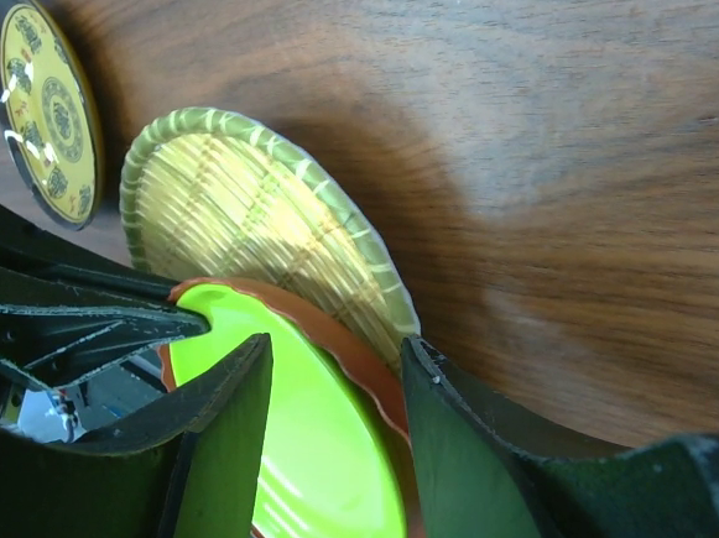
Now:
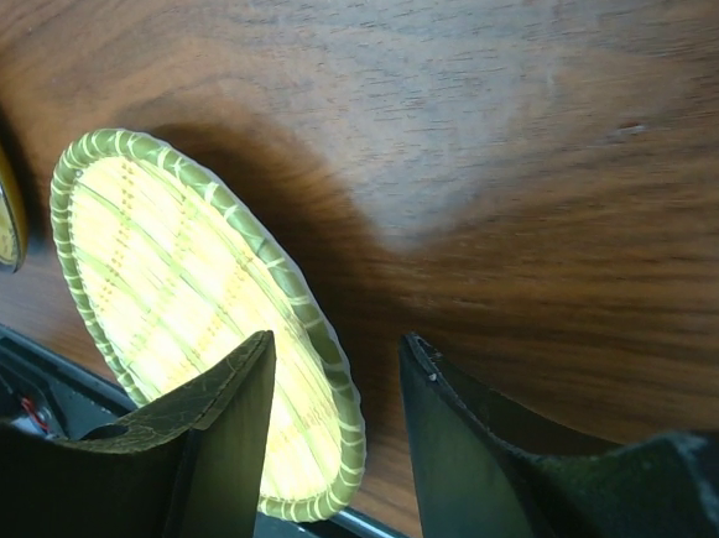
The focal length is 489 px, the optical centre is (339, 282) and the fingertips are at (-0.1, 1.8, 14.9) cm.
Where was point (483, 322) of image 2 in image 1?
[550, 286]
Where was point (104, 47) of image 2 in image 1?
[230, 26]
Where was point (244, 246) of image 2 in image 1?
[326, 218]
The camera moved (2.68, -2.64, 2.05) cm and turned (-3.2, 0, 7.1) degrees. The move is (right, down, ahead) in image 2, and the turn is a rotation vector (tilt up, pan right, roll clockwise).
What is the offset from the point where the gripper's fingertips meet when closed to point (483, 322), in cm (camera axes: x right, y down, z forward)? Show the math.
Match in image 1: (550, 286)
Lens distortion: small
With the camera's turn undone = (550, 286) rotated by (3.2, 0, -7.1) degrees = (548, 233)
Disparity in y = 233 - 322 = -89 px
Pixels from centre = 233 - 282 = -49 px
Depth = (focal length * move down - pixels from centre * move ahead) / disparity = (489 * (-2.64) - (-49) * 2.05) / (-89) = (-1290.96 - (-100.45)) / (-89) = -1190.51 / (-89) = 13.4 cm
Right of the camera = (x - centre x) * depth / focal length = (483 - 339) * 13.4 / 489 = 3.9 cm
Down from the camera = (y - centre y) * depth / focal length = (322 - 282) * 13.4 / 489 = 1.1 cm
Offset = (right, down, depth) - fingertips = (3.9, 1.1, 13.4) - (-0.1, 1.8, 14.9) = (4.0, -0.7, -1.5) cm
Between the fingers? maybe
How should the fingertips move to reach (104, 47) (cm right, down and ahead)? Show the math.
Match in image 1: (230, 26)
Lens distortion: small
With the camera's turn undone = (230, 26) rotated by (3.2, 0, -7.1) degrees = (193, 6)
Disparity in x = 193 - 104 = 89 px
Pixels from centre = 193 - 339 = -146 px
Depth = (focal length * move right - pixels from centre * move ahead) / disparity = (489 * 2.68 - (-146) * 2.05) / 89 = (1310.52 - (-299.3)) / 89 = 1609.82 / 89 = 18.1 cm
Right of the camera = (x - centre x) * depth / focal length = (104 - 339) * 18.1 / 489 = -8.7 cm
Down from the camera = (y - centre y) * depth / focal length = (47 - 282) * 18.1 / 489 = -8.7 cm
Offset = (right, down, depth) - fingertips = (-8.7, -8.7, 18.1) - (-0.1, 1.8, 14.9) = (-8.6, -10.5, 3.2) cm
Between the fingers? no
